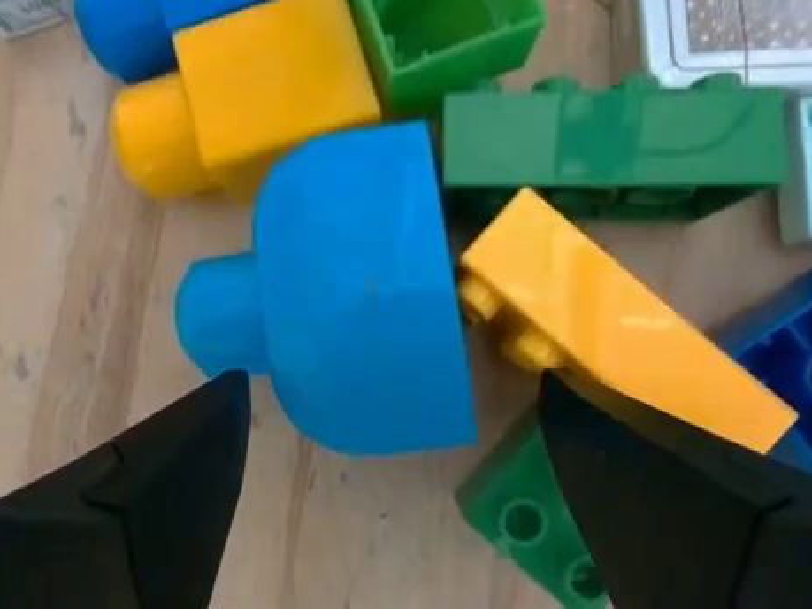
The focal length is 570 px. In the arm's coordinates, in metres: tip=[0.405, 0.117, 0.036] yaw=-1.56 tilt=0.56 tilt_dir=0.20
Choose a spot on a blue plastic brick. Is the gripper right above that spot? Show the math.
Blue plastic brick: pixel (322, 310)
Where the gripper would land: (394, 390)
Gap right in the image ~ -0.013 m
Gap up in the image ~ 0.015 m
Image right, in the arm's axes = (cos(yaw), sin(yaw)) = (cos(-1.56), sin(-1.56)) = (0.011, -1.000)
Image up, in the arm's axes = (-sin(yaw), cos(yaw)) = (1.000, 0.011)
Move = gap right * image right + gap up * image up = -0.013 * (0.011, -1.000) + 0.015 * (1.000, 0.011) = (0.015, 0.013) m
Goal = tip + move = (0.405, 0.117) + (0.015, 0.013) = (0.420, 0.130) m
Length of the move = sqrt(0.015**2 + 0.013**2) = 0.01985 m
Lined up (within 0.02 m)? 0.01985 < 0.02, so yes
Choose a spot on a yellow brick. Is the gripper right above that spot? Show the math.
Yellow brick: pixel (581, 319)
Where the gripper would land: (394, 390)
Gap right in the image ~ 0.034 m
Gap up in the image ~ 0.013 m
Image right, in the arm's axes = (cos(yaw), sin(yaw)) = (cos(-1.56), sin(-1.56)) = (0.011, -1.000)
Image up, in the arm's axes = (-sin(yaw), cos(yaw)) = (1.000, 0.011)
Move = gap right * image right + gap up * image up = 0.034 * (0.011, -1.000) + 0.013 * (1.000, 0.011) = (0.013, -0.034) m
Goal = tip + move = (0.405, 0.117) + (0.013, -0.034) = (0.418, 0.083) m
Length of the move = sqrt(0.013**2 + (-0.034)**2) = 0.036 m
Lined up (within 0.02 m)? 0.036 >= 0.02, so no
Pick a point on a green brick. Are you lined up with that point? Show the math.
Green brick: pixel (641, 151)
Where the gripper would land: (394, 390)
Gap right in the image ~ 0.048 m
Gap up in the image ~ 0.045 m
Image right, in the arm's axes = (cos(yaw), sin(yaw)) = (cos(-1.56), sin(-1.56)) = (0.011, -1.000)
Image up, in the arm's axes = (-sin(yaw), cos(yaw)) = (1.000, 0.011)
Move = gap right * image right + gap up * image up = 0.048 * (0.011, -1.000) + 0.045 * (1.000, 0.011) = (0.046, -0.048) m
Goal = tip + move = (0.405, 0.117) + (0.046, -0.048) = (0.451, 0.069) m
Length of the move = sqrt(0.046**2 + (-0.048)**2) = 0.066 m
Lined up (within 0.02 m)? 0.066 >= 0.02, so no
